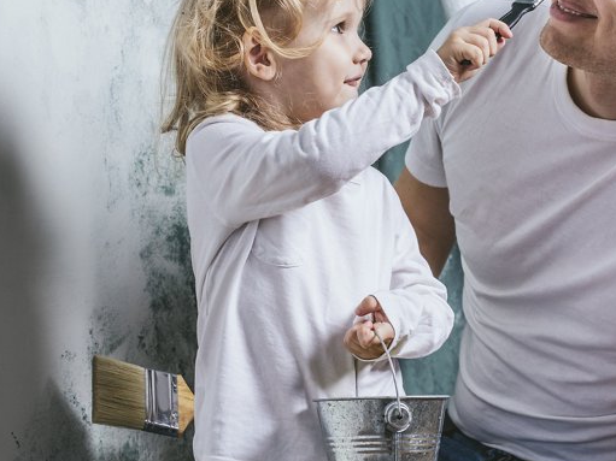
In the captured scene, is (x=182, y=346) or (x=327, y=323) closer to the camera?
(x=327, y=323)

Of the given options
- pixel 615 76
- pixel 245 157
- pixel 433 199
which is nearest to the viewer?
pixel 245 157

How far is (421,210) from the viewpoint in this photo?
2.00 metres

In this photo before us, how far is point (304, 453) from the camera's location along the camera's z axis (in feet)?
4.65

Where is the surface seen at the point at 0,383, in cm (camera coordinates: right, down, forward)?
(-33, 16, 144)

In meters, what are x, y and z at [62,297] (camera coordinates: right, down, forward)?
(-0.28, 0.08, 1.53)

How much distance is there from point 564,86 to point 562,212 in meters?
0.17

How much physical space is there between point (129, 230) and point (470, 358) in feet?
1.75

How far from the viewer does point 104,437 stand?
161cm

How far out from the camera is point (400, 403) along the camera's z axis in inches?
51.1

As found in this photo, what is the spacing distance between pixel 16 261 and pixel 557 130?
71cm

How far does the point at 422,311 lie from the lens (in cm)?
151

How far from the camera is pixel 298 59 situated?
58.9 inches

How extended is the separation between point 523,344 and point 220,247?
496 millimetres

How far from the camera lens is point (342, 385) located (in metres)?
1.46

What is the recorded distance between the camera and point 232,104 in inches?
58.6

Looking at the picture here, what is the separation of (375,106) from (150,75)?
15.8 inches

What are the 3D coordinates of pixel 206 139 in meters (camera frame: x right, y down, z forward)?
(-0.11, -0.10, 1.45)

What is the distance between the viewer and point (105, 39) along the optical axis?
1.58m

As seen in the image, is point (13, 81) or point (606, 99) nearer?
point (13, 81)

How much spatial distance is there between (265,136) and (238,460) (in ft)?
1.10

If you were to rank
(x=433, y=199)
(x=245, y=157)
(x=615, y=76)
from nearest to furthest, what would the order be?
(x=245, y=157)
(x=615, y=76)
(x=433, y=199)

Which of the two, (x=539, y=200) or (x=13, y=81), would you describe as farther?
(x=539, y=200)
